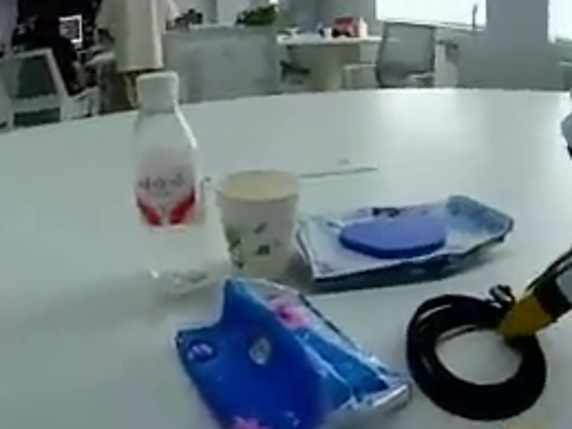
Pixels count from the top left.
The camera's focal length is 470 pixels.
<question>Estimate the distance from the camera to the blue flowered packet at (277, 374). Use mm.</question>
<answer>274</answer>
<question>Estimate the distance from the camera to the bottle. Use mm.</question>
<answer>346</answer>
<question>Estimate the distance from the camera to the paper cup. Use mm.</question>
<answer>350</answer>
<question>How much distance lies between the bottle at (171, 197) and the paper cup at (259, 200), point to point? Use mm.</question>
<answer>66</answer>
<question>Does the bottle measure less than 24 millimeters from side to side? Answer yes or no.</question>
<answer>No.</answer>
